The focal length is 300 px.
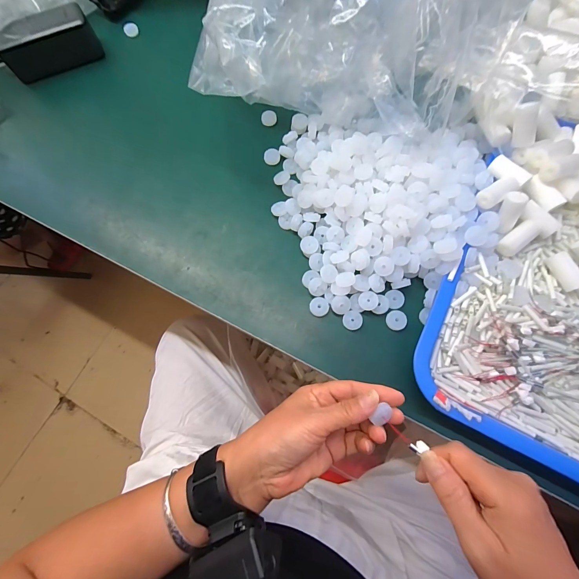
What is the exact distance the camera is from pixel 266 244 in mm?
361

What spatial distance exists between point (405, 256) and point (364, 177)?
0.338 ft

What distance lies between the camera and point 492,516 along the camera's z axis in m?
0.199

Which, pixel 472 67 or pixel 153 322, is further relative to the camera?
pixel 153 322

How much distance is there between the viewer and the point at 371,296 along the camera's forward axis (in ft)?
1.046

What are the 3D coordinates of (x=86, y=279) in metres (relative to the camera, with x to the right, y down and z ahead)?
(-0.826, -0.039, 1.204)

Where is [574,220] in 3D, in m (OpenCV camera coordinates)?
(0.311, -0.076, 0.324)

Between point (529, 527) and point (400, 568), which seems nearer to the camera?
point (529, 527)

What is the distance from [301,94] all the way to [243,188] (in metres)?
0.144

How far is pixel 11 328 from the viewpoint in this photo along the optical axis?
119.9 cm

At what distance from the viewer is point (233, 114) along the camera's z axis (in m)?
0.437

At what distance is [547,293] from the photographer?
0.303 meters

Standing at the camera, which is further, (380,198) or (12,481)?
(12,481)

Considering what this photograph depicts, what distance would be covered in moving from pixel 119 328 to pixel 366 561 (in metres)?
1.087

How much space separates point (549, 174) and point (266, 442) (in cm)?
37.7

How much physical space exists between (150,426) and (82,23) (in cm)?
61.7

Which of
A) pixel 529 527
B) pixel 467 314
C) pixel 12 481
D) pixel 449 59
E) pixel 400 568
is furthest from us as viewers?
pixel 12 481

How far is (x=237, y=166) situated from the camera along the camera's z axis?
1.321 ft

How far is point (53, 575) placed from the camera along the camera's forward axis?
227 mm

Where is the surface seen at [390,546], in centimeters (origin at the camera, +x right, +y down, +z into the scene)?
(13.5, 34.2, 39.4)

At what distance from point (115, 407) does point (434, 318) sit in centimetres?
116.1

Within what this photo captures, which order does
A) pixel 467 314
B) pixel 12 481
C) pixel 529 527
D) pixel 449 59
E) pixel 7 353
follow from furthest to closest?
pixel 7 353, pixel 12 481, pixel 449 59, pixel 467 314, pixel 529 527

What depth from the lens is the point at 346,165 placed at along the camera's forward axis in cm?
34.7
